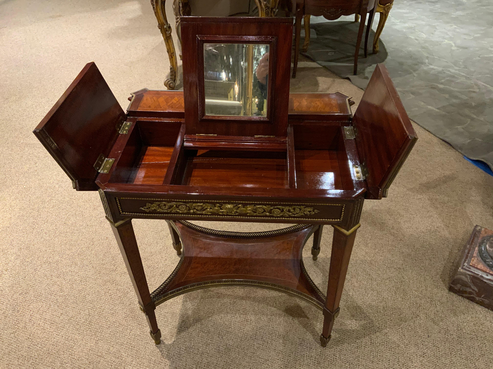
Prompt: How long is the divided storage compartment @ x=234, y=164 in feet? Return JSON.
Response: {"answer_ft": 2}

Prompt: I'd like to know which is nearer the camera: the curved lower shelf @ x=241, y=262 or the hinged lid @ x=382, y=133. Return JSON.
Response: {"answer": "hinged lid"}

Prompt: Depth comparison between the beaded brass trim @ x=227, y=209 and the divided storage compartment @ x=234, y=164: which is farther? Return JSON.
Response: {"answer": "divided storage compartment"}

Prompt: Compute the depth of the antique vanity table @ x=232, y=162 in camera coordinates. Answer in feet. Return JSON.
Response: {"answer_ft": 4}

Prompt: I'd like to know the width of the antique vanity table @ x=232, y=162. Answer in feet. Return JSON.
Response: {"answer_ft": 3}

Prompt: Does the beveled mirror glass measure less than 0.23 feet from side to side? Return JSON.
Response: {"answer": false}

